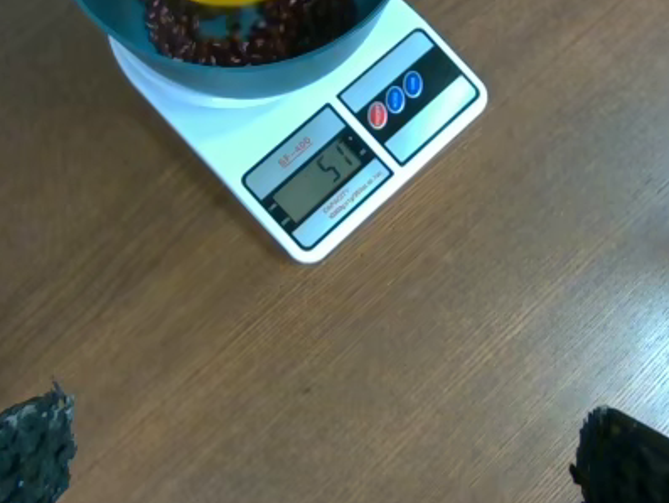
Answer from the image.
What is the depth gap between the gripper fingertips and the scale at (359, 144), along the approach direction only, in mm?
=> 236 millimetres
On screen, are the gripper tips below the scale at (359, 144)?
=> Yes
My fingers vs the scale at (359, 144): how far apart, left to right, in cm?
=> Right by 1.5 centimetres
